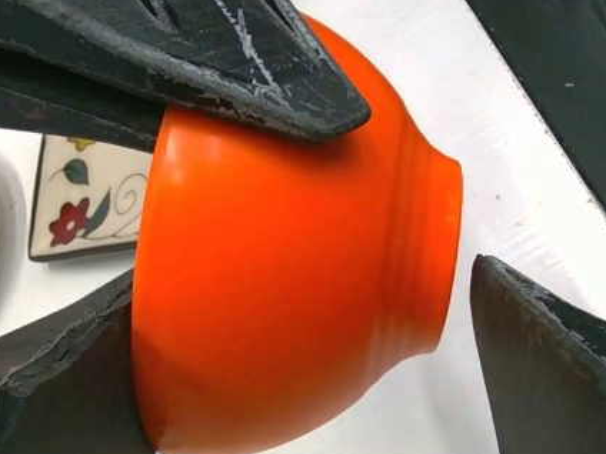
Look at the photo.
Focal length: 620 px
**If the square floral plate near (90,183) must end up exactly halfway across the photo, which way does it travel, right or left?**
Right

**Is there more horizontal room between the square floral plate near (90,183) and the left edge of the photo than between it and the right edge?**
No

